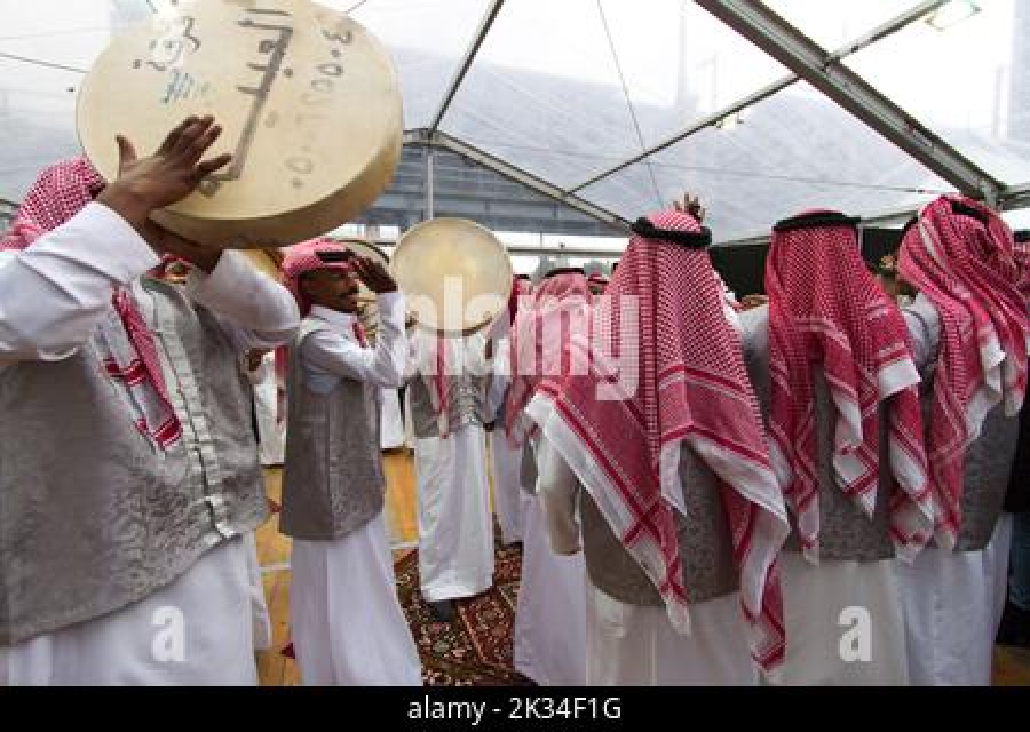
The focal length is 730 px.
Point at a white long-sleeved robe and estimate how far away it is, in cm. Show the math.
Position in the image: (360, 559)
Endpoints: (351, 316), (351, 682)
Size in the image = 682 − 316 = 366 px
Real size ≈ 119.7 cm
Depth = focal length × real size / size in the image = 730 × 119.7 / 366 = 238.7 cm
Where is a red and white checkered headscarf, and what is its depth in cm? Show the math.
Position in the image: (667, 422)
Endpoints: (630, 243), (763, 669)
Size in the image = √((763 − 630)² + (669 − 243)²) = 446 px
Real size ≈ 98.2 cm
Depth = focal length × real size / size in the image = 730 × 98.2 / 446 = 160.7 cm
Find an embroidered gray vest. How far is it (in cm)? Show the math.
Position in the image: (690, 534)
Endpoints: (593, 584), (722, 508)
Size in the image = √((722 − 593)² + (584 − 508)²) = 150 px
Real size ≈ 34.3 cm
Depth = focal length × real size / size in the image = 730 × 34.3 / 150 = 166.9 cm
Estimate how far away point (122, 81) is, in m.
1.32
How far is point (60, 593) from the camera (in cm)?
128.9
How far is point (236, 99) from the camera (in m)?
1.32
